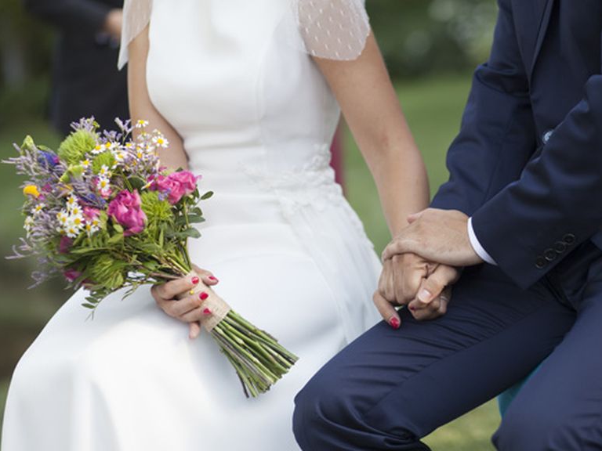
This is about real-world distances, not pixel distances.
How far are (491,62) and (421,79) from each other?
1824 cm

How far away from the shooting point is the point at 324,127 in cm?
310

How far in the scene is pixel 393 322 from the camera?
251 cm

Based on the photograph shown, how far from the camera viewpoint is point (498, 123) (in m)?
2.74

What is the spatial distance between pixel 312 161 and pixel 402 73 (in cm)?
1904

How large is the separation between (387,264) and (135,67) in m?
1.13

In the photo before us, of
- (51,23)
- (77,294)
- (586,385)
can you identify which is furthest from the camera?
(51,23)

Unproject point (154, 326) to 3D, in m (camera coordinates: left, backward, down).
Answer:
(0.36, -2.63, 0.25)

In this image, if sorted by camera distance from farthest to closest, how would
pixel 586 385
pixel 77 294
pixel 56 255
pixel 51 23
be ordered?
pixel 51 23 > pixel 77 294 > pixel 56 255 > pixel 586 385

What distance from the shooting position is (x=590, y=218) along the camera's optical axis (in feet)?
7.42

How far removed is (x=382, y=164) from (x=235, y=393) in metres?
0.79

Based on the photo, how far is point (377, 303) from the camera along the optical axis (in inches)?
101

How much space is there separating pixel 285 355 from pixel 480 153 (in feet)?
2.39

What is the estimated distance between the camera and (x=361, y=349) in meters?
2.45

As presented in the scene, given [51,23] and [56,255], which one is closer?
[56,255]

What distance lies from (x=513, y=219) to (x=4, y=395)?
4.50m

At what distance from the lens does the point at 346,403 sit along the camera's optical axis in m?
2.30

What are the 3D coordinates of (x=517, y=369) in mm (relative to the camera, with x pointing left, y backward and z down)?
(-510, -2467, 340)

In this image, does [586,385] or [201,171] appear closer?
[586,385]

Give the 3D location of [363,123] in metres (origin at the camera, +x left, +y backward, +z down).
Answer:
(-0.17, -2.95, -0.29)

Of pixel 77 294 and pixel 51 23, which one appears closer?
pixel 77 294

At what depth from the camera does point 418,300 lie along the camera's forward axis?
245cm

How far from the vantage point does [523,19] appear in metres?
2.52
